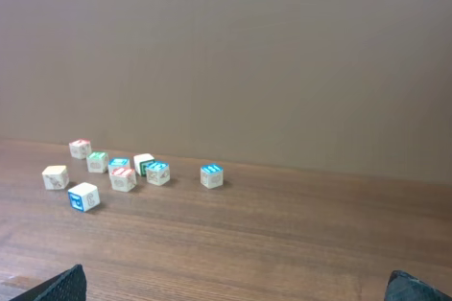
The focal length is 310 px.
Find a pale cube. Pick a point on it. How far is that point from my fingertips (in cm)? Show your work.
Where the fingertips would meet: at (235, 285), depth ≈ 9.5 cm
Pale cube: at (83, 196), depth ≈ 45.6 cm
Forward = object depth - fingertip depth = 45.6 - 9.5 = 36.1 cm
Right of the fingertips ≈ -22.4 cm
Down from the fingertips ≈ 0.3 cm
Distance = sqrt(forward^2 + right^2 + down^2) = sqrt(36.1^2 + (-22.4)^2 + 0.3^2) = 42.5 cm
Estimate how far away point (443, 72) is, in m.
0.52
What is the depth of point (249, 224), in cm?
45.0
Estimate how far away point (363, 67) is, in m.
0.54
